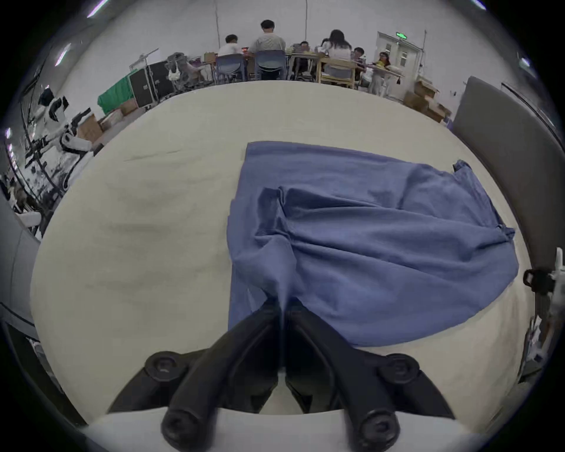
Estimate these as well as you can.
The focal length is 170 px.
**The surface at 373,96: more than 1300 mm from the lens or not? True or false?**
false

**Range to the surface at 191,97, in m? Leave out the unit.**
0.620

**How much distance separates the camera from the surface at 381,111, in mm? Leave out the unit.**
477

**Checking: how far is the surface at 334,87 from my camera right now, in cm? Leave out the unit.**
68.8

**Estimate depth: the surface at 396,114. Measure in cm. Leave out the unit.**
50.6

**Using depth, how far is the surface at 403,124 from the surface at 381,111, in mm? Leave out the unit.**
105

